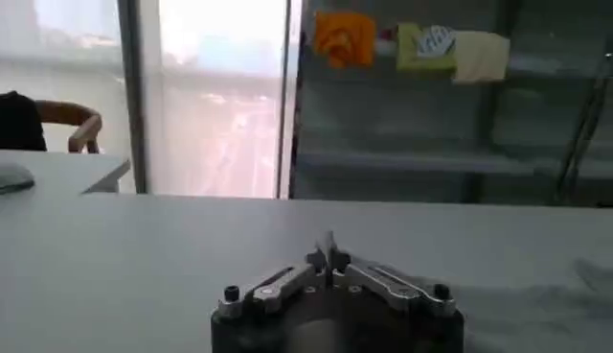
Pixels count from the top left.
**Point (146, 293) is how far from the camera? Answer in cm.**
Its depth is about 28.5cm.

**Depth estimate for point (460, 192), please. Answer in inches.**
Looks like 61.2in.

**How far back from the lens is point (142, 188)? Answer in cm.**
Depth: 162.1cm.

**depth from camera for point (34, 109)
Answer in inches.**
About 50.4in.

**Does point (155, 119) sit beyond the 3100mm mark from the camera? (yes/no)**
no

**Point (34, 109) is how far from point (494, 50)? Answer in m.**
They're about 1.745m apart.

